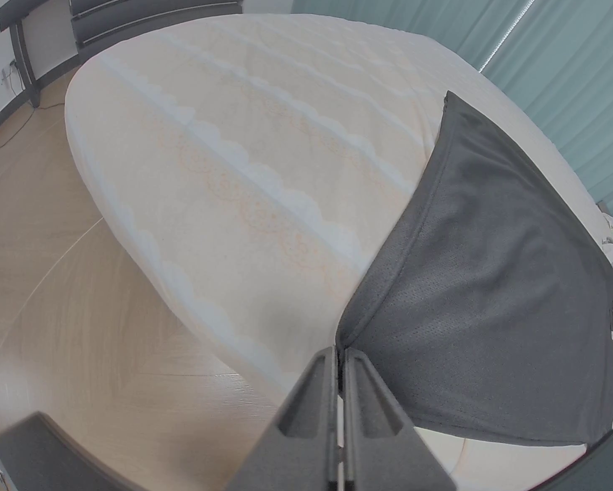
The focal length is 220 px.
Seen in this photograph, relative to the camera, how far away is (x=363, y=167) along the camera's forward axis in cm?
14.8

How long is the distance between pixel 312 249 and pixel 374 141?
11.3cm

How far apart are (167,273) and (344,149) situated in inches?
5.49

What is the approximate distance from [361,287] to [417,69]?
17.72 inches

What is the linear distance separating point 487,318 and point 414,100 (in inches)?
10.50

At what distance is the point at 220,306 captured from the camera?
0.341 ft

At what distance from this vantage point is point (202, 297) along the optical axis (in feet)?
0.346

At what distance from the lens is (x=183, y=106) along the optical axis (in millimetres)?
141

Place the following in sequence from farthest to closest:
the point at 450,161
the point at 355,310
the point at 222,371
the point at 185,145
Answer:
the point at 222,371 > the point at 450,161 > the point at 185,145 > the point at 355,310

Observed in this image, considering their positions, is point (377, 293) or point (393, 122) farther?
point (393, 122)

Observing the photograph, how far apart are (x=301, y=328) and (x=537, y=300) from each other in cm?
21.2

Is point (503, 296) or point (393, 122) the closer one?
point (503, 296)

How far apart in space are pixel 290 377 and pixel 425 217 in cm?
12.9

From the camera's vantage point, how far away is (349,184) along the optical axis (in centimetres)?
13.8

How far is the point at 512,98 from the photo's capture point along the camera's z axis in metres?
0.822

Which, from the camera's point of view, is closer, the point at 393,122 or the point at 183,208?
the point at 183,208

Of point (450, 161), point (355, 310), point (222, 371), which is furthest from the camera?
point (222, 371)

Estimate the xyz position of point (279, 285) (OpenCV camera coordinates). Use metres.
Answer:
(-0.013, 0.020, 0.108)

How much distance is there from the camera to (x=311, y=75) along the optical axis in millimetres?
197

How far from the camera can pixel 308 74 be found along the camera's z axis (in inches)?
7.72

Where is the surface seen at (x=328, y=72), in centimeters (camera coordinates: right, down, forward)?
(1.9, -20.0, 21.0)

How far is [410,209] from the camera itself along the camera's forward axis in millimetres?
138

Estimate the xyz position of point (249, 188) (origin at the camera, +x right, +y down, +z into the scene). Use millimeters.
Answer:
(-33, -33, 123)
